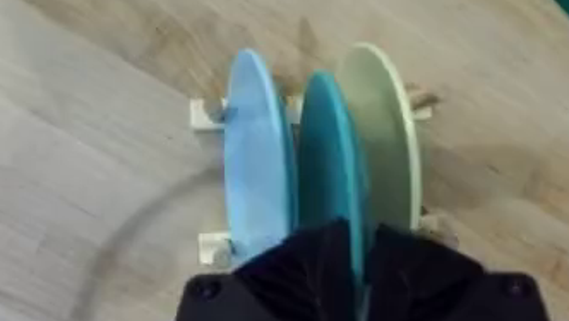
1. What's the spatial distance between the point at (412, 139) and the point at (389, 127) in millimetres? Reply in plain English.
About 19 mm, straight-line.
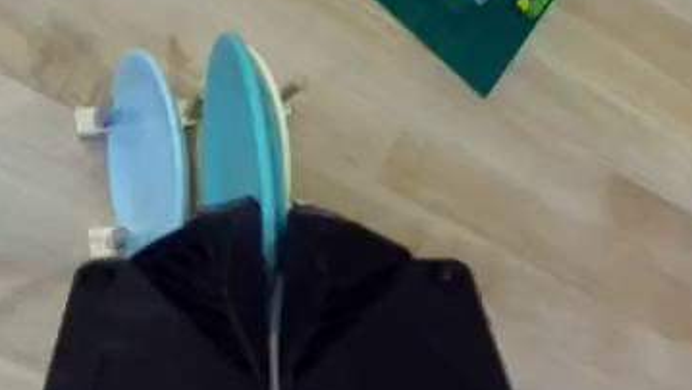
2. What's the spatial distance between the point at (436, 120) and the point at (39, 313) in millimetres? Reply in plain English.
About 275 mm, straight-line.
